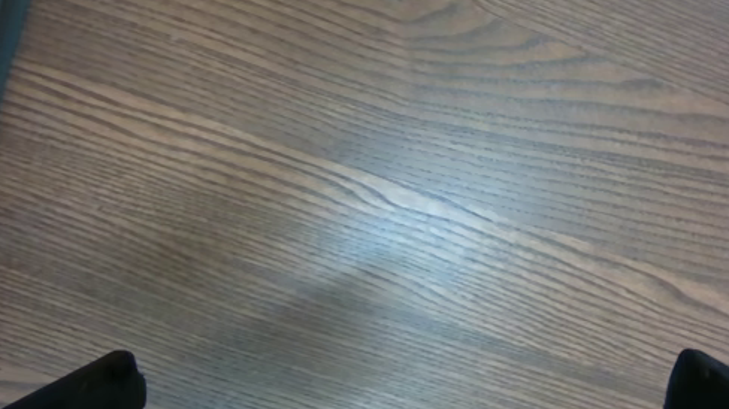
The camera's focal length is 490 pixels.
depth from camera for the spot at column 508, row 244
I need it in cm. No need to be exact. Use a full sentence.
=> The z-distance from the camera to the spot at column 508, row 244 is 30 centimeters.
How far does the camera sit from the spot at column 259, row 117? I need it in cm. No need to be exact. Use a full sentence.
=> The depth of the spot at column 259, row 117 is 29 centimeters.
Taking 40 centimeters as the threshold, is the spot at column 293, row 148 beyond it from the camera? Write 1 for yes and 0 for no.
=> 0
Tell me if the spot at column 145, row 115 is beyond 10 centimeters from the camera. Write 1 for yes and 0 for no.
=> 1
